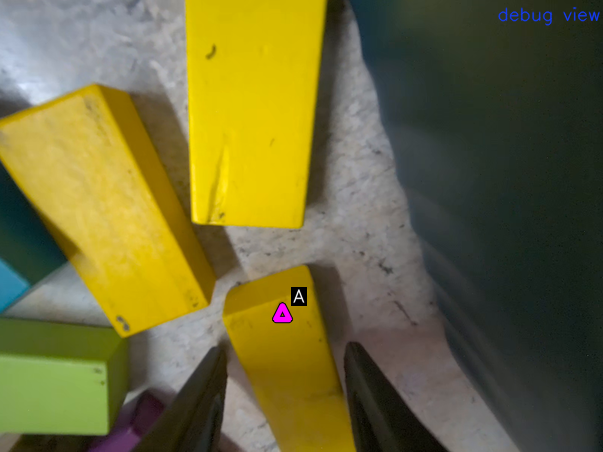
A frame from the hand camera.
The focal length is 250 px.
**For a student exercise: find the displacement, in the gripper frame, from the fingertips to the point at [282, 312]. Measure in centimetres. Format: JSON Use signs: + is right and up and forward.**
{"right_cm": 0, "up_cm": 3, "forward_cm": -1}

